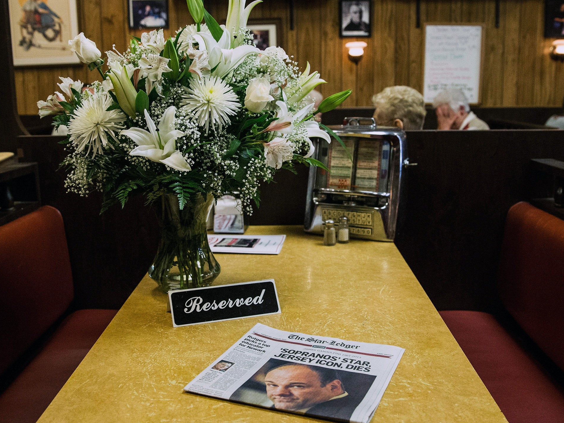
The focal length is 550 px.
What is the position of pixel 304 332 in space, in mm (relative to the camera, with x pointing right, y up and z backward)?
(43, -230, -1064)

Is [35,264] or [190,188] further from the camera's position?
[35,264]

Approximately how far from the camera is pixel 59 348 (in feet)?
5.41

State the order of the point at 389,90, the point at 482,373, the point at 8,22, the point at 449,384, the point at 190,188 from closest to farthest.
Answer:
the point at 449,384 → the point at 190,188 → the point at 482,373 → the point at 8,22 → the point at 389,90

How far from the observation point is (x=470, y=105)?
511 centimetres

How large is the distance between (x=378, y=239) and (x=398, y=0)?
3.93m

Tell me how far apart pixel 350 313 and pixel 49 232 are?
3.78 feet

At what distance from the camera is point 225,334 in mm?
1073

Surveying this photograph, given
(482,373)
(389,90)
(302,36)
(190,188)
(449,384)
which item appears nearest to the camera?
(449,384)

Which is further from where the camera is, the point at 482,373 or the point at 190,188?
the point at 482,373

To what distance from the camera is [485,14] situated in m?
5.01

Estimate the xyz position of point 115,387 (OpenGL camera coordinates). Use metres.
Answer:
(-0.27, -0.28, -0.91)

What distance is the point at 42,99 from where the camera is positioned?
519 cm

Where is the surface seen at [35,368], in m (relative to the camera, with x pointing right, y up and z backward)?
(-0.68, -0.43, -1.53)

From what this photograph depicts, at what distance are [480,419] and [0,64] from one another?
2.04m

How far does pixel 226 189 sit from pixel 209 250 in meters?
0.19

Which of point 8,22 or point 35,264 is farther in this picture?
point 8,22

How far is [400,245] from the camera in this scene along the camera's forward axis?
6.84 ft

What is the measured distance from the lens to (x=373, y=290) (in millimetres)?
1285

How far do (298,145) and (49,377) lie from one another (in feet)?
2.97

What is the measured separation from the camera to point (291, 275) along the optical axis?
138cm

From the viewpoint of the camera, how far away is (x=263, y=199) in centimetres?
195

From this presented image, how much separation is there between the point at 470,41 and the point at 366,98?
107 centimetres
